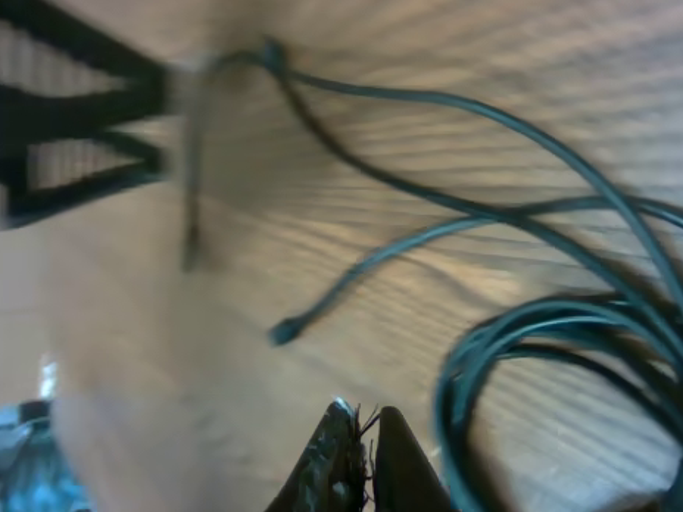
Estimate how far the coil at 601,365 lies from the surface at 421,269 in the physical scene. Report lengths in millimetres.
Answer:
81 millimetres
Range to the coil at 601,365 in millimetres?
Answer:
149 millimetres
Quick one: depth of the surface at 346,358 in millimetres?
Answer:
244 millimetres
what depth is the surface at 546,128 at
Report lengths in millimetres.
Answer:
160 millimetres
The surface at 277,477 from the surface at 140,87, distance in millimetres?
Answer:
239 millimetres
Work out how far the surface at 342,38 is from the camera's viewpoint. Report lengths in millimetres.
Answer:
237 millimetres
